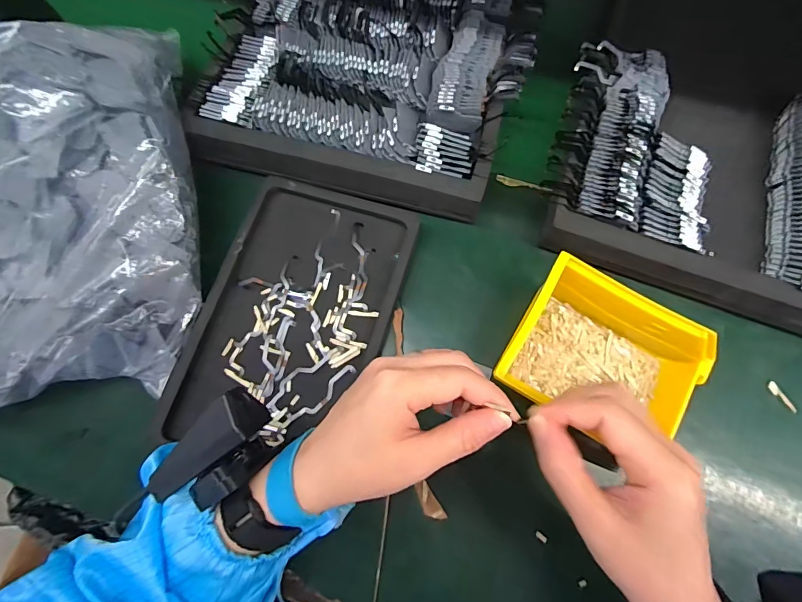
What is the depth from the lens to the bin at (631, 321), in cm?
32.0
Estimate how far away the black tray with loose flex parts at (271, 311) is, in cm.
36.5
